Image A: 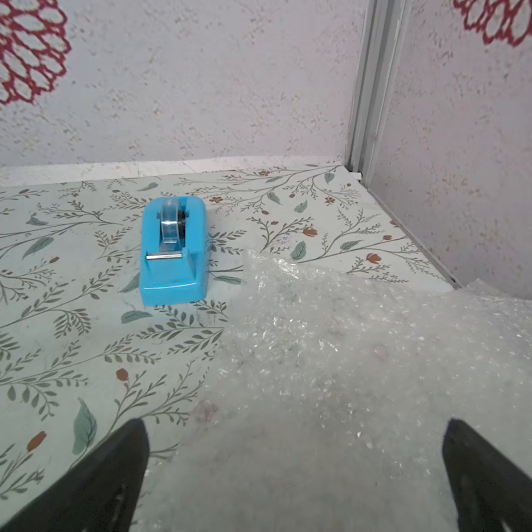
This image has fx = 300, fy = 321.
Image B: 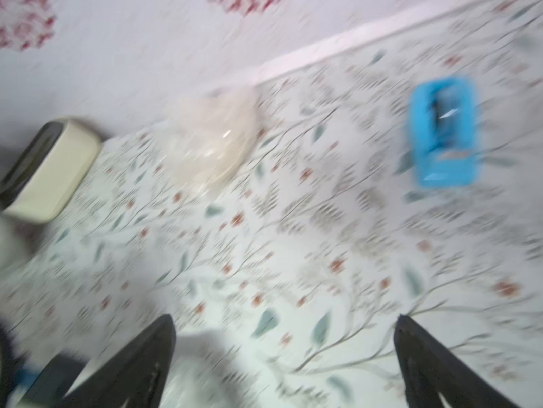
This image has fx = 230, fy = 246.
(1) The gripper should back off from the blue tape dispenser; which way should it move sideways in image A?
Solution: right
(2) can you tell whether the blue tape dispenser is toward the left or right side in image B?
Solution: right
